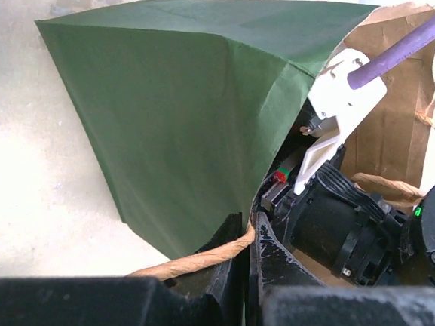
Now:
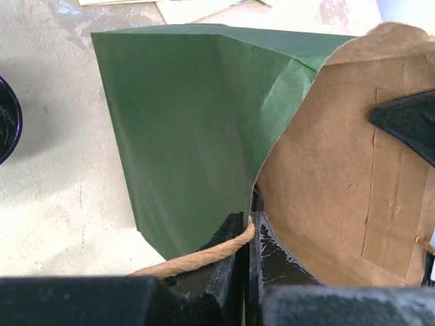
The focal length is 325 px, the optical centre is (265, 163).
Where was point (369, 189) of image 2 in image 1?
hidden
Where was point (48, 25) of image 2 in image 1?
out of view
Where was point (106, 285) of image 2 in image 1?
on the gripper
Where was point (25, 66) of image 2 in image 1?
out of view
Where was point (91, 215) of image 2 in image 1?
out of view
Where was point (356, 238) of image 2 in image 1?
hidden
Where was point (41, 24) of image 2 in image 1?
out of view
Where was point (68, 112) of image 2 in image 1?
out of view
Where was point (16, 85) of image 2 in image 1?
out of view
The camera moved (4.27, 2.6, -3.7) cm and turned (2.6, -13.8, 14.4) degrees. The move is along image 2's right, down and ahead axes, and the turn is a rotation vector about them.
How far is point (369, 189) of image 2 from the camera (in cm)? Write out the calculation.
Same point in image 1: hidden, so can't triangulate
Depth: about 24.0 cm
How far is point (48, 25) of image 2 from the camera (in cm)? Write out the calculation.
Same point in image 1: out of view, so can't triangulate
Depth: about 32.8 cm
